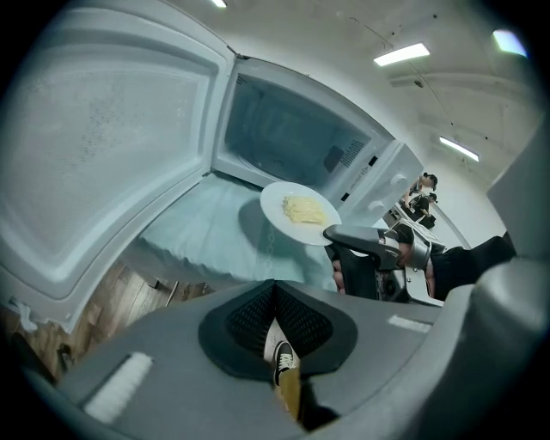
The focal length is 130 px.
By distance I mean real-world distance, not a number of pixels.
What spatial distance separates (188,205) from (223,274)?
13.0 centimetres

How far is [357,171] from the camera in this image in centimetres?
24.2

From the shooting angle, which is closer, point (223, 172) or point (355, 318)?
point (355, 318)

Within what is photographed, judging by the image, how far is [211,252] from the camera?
162mm

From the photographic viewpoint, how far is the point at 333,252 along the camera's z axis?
0.186 metres

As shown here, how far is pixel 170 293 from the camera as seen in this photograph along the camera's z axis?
0.583m

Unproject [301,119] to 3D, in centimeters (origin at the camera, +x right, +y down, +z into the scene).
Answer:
(9.2, -33.2, 37.2)

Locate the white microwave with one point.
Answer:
[292,137]

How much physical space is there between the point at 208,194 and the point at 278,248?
0.540 feet

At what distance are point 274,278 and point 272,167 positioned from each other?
27.4 cm

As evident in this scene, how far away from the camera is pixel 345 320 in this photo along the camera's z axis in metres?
0.044

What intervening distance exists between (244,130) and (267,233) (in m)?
0.376

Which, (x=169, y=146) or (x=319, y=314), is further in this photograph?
(x=169, y=146)

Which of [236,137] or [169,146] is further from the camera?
[236,137]

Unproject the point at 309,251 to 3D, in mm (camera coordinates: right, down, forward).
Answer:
(68, 65, 235)

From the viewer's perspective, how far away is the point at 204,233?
0.175 meters

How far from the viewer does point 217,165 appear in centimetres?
26.7

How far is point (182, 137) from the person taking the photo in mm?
150
